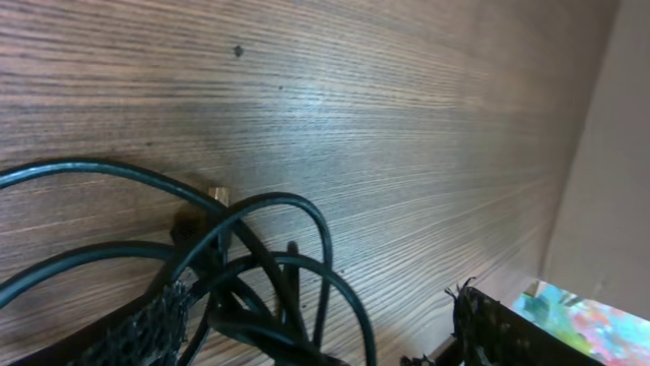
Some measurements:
The distance from the camera to pixel (544, 352) is 2.4 inches.
Taking depth into account, pixel (362, 19) and pixel (584, 325) are 95.7 inches apart.
The image puts pixel (328, 54) at a depth of 7.7 inches.
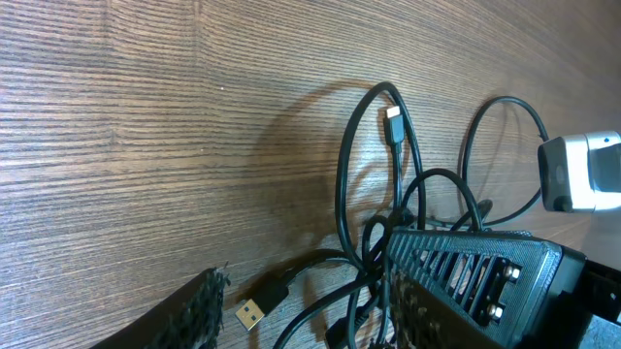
The distance from the camera to pixel (191, 156) is 6.1 inches.
Taking depth into account, pixel (362, 256) and pixel (191, 156) are 5.2 inches apart.
The image puts pixel (26, 164) at a depth of 4.7 inches.
